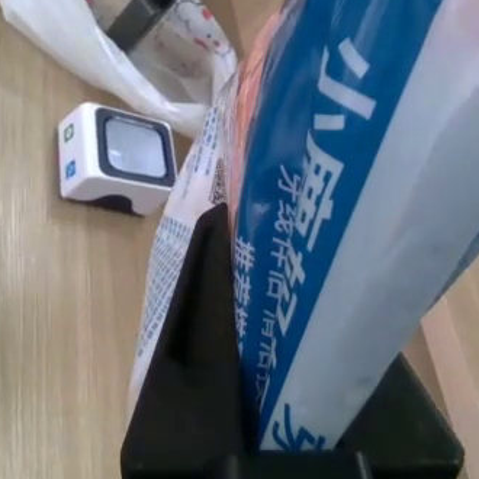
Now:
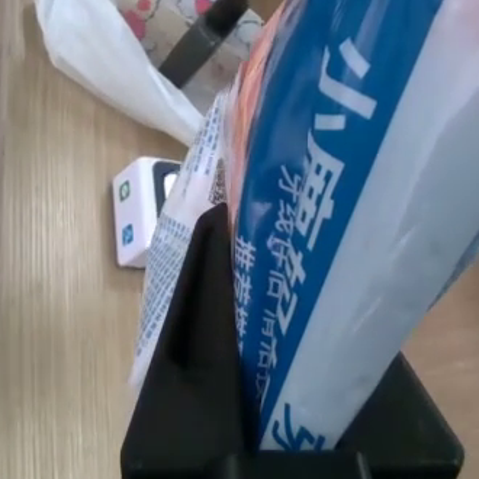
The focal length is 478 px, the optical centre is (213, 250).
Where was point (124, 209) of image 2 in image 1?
[68, 148]
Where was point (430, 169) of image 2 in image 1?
on the gripper
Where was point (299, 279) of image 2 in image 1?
on the gripper
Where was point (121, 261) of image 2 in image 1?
[63, 194]
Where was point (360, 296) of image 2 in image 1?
on the gripper
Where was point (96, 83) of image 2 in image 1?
[46, 39]
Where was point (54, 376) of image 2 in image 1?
out of view
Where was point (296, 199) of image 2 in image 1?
on the gripper
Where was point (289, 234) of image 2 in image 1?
on the gripper
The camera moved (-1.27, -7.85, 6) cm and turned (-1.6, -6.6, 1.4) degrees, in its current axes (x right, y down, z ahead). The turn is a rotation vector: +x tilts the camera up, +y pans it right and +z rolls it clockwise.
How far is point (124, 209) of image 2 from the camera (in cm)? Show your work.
Same point in image 1: (68, 148)
Lens distortion: small
With the camera's turn undone = (68, 148) rotated by (1.6, 6.6, -1.4) degrees = (123, 140)
Parallax in y = 140 - 209 = -69 px
Pixels from centre = 140 - 250 = -110 px
Depth = (focal length × move down - pixels from centre × move ahead) / parallax = (478 × (-7.85) - (-110) × 6) / (-69) = (-3752.3 - (-660)) / (-69) = -3092.3 / (-69) = 44.8 cm
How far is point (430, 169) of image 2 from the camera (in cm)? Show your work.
Same point in image 1: it moves with the camera, so can't triangulate
Depth ≈ 5.0 cm
